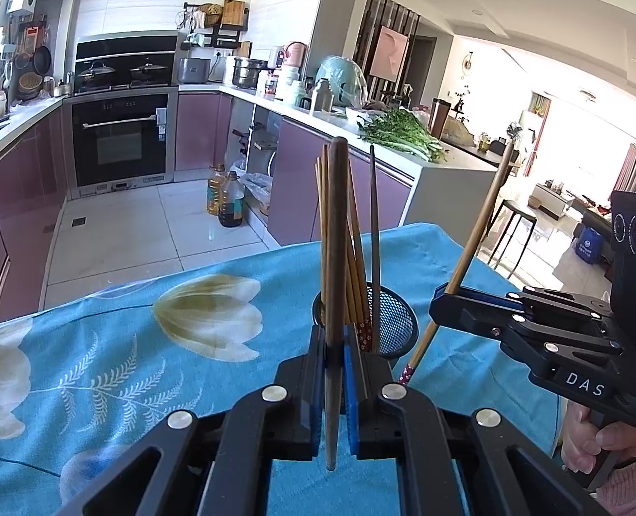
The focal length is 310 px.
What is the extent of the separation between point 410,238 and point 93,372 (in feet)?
1.735

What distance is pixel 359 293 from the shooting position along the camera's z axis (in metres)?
0.262

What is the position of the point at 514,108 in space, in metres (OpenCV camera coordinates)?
(3.552, -2.744, 4.251)

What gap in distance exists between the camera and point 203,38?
78.85 inches

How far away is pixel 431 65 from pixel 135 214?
431.5cm

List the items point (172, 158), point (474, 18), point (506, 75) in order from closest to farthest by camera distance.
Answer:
point (172, 158) → point (474, 18) → point (506, 75)

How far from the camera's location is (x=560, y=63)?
2403mm

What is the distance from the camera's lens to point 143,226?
167.8cm

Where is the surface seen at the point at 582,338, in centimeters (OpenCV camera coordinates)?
(12.7, 4.0, 10.3)

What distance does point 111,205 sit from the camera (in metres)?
1.806

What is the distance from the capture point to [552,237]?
3.251 meters

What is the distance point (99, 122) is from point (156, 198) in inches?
29.52

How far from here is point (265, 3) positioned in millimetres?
1843

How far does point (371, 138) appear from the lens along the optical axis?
904mm

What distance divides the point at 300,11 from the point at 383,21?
2.026 meters

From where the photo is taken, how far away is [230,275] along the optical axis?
1.210 ft

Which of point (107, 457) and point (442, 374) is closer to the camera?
point (107, 457)

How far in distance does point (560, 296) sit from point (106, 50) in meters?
2.801

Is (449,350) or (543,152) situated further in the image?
(543,152)

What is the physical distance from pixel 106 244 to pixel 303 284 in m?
1.630

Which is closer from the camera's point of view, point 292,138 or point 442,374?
point 442,374

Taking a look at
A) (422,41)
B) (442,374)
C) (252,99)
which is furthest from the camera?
(422,41)

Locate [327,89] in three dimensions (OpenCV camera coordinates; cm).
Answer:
(3.7, -80.2, 130.1)
